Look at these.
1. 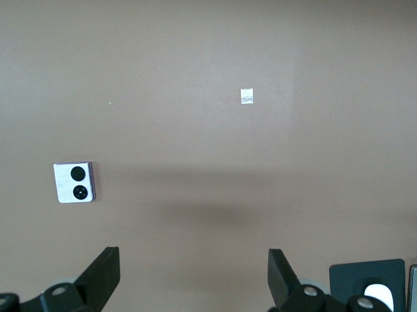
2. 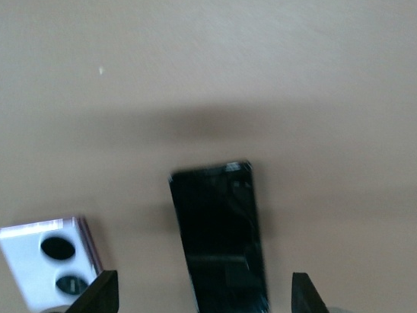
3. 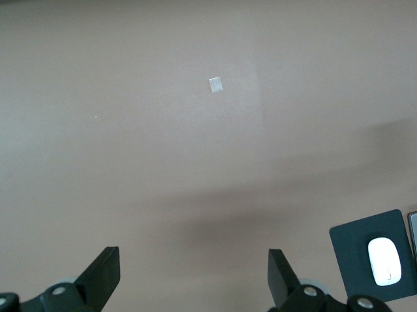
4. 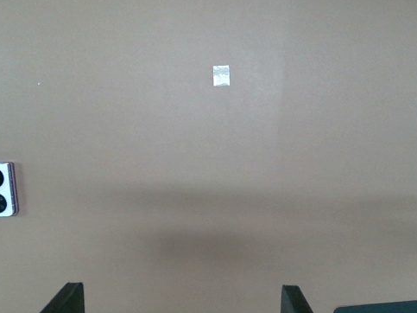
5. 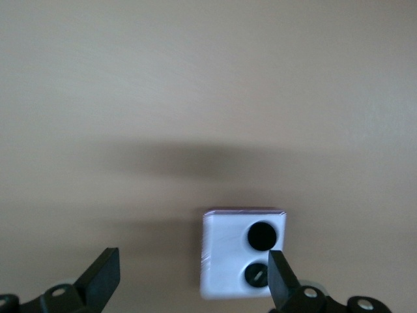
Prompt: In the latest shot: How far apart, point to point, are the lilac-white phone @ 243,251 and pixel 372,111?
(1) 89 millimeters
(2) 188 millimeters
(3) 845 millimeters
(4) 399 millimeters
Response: 2

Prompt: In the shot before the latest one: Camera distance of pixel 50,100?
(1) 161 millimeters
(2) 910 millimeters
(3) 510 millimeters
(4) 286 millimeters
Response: 3

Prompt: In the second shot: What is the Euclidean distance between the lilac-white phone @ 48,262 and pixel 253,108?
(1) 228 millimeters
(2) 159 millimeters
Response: 1

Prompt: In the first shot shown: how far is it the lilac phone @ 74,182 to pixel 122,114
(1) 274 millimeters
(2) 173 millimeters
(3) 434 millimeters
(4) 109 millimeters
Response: 2

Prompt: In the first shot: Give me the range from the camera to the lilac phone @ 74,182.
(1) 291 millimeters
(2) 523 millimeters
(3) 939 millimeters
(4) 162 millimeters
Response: 2

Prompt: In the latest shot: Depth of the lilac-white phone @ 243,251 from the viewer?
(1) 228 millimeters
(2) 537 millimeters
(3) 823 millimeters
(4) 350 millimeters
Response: 1

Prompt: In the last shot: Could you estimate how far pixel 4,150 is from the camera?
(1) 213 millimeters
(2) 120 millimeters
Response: 1

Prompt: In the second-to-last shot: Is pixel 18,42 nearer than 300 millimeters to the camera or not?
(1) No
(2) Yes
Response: 1

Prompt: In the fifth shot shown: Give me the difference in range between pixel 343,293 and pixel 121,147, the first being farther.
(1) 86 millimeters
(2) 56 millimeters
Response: 2

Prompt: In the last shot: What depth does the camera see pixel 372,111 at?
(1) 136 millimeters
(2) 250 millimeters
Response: 2

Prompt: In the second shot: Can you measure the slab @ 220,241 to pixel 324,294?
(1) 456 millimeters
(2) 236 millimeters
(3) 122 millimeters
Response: 3

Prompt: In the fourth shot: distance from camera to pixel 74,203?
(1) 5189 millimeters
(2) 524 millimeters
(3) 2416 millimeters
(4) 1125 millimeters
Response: 2

